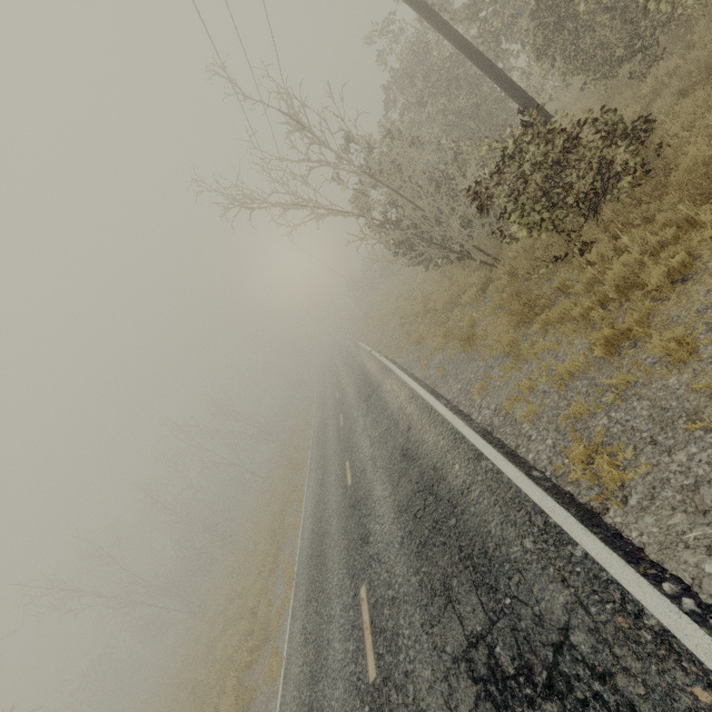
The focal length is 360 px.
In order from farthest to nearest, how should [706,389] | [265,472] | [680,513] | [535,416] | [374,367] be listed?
[265,472]
[374,367]
[535,416]
[706,389]
[680,513]

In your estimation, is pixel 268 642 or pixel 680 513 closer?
pixel 680 513

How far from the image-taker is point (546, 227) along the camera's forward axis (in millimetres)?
6219

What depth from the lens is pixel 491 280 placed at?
10.4m

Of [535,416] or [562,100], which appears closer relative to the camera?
[535,416]

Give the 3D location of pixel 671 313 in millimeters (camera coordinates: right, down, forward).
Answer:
(3866, -525, 4363)

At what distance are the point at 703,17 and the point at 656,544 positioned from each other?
9452mm

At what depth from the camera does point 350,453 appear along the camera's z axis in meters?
12.8

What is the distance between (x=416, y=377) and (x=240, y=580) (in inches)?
639

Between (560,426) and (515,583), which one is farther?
(560,426)

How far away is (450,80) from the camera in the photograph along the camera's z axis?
12.2 meters

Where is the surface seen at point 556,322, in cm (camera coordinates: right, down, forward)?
(357, -60, 634)

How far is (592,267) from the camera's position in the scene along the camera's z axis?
6.35 metres

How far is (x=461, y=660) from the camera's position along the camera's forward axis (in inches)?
160

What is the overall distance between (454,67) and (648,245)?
11088 millimetres

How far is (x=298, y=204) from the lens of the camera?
1095 cm

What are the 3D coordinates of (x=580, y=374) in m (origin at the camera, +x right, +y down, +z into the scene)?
(3.26, 0.27, 5.18)

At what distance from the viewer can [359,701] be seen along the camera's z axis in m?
5.20

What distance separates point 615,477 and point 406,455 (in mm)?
5120

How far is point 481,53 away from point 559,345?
6779mm

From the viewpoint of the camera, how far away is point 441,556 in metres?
5.37

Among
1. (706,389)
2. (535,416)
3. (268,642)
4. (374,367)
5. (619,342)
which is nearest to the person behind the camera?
(706,389)

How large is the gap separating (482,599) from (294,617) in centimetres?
735
